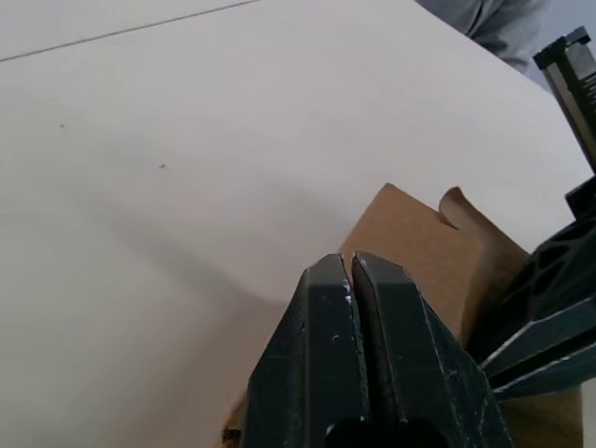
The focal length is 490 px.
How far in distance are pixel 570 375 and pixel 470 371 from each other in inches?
2.05

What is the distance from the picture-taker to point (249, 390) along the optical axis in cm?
6.2

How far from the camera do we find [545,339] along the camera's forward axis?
0.335ft

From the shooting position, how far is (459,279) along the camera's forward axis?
120mm

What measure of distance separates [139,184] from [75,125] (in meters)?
0.04

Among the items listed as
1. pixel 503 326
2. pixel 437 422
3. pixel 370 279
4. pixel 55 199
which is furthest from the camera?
pixel 55 199

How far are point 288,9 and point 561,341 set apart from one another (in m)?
0.35

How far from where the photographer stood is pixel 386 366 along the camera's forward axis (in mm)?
62

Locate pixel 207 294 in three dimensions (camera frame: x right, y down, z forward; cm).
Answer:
(-3.1, 2.4, 16.8)

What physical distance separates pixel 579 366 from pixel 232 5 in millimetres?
326

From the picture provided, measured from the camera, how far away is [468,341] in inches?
4.35

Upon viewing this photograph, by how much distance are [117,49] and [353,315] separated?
0.762ft

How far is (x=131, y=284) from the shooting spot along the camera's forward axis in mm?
158

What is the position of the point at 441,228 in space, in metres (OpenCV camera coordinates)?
(0.038, 0.001, 0.131)

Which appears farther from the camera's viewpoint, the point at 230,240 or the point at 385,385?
the point at 230,240

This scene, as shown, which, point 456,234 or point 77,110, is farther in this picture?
point 77,110

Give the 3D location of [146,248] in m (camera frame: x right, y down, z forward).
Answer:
(-0.053, 0.008, 0.170)

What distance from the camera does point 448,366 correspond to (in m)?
0.06

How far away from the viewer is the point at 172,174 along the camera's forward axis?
20.4 centimetres

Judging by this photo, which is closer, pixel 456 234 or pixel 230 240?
pixel 456 234

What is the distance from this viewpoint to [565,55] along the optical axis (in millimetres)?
130

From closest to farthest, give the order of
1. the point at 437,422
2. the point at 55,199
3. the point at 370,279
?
the point at 437,422
the point at 370,279
the point at 55,199
